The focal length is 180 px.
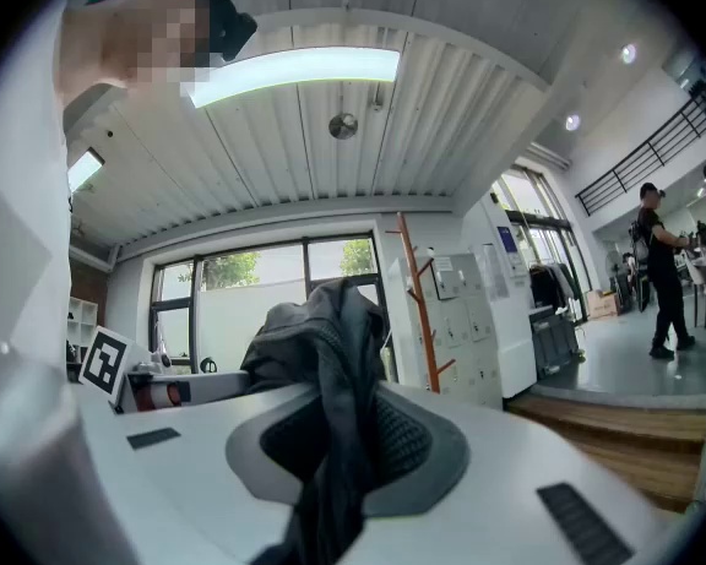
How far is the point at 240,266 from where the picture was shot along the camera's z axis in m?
2.356

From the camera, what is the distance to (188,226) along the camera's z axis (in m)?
2.044

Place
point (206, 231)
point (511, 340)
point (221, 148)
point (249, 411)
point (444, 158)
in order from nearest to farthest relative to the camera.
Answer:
point (249, 411), point (221, 148), point (511, 340), point (444, 158), point (206, 231)

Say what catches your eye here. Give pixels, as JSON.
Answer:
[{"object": "backpack", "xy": [329, 330]}]

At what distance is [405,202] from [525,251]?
279.5cm

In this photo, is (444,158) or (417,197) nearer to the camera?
(444,158)

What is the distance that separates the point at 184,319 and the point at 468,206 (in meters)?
4.348

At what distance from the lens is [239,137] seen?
4.086ft

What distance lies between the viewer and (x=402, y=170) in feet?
6.413

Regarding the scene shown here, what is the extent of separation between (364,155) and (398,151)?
1.187 feet

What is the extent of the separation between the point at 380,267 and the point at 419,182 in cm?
123.7

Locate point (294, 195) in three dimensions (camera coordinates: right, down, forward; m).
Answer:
(-0.713, -1.069, 2.107)

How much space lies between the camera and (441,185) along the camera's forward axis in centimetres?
222.2

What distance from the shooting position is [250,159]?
59.14 inches

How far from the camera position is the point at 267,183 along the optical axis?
1845 millimetres

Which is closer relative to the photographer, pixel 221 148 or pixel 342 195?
pixel 221 148

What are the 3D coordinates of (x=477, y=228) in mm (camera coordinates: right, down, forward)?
(1901, -838, 2470)

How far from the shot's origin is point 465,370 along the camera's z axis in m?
1.484
